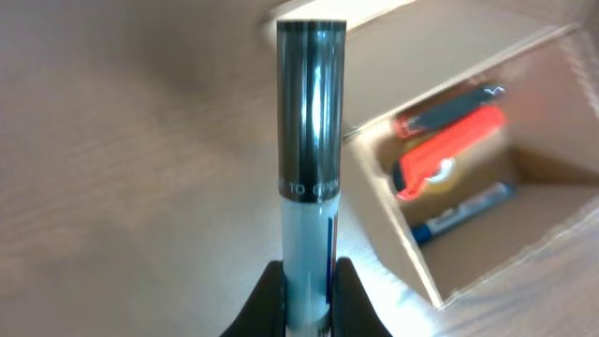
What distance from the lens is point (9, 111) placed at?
0.283 meters

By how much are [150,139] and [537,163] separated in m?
0.387

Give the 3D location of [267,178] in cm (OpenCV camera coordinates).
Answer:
(-3.5, 0.9, 30.7)

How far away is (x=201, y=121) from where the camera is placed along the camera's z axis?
302 mm

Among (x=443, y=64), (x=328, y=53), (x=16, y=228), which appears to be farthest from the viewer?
(x=16, y=228)

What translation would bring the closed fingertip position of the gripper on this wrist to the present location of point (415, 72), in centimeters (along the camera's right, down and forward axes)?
(9.0, -11.0, 14.3)

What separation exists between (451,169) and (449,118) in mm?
60

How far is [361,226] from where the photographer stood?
316 millimetres

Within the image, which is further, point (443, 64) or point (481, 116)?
point (481, 116)

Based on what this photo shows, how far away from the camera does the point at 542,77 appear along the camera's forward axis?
10.15 inches

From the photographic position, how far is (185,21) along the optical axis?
0.303m

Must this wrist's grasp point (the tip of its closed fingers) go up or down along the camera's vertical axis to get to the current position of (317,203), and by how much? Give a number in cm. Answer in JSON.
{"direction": "up", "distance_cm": 2.5}

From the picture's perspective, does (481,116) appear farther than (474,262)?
Yes

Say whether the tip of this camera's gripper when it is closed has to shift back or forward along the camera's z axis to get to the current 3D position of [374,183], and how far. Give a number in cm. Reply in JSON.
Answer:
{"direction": "forward", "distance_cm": 11.7}

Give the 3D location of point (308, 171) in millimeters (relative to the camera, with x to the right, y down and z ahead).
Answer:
(1, 1, 71)

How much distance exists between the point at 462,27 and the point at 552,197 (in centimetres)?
17.2

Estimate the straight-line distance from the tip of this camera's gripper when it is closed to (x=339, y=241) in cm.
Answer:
22.6

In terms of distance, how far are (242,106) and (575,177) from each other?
1.043ft

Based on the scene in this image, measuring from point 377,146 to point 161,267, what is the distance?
24.7 cm

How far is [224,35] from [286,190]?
283mm

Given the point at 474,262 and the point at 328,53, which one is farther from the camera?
the point at 474,262

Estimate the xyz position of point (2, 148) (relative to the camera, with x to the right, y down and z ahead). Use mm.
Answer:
(-280, -19, 281)

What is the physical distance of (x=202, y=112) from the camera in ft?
0.992

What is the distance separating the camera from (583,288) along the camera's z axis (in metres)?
0.343

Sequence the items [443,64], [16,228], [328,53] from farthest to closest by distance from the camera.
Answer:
1. [16,228]
2. [443,64]
3. [328,53]

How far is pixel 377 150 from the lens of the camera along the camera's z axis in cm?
31.9

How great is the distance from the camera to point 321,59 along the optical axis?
6.4 cm
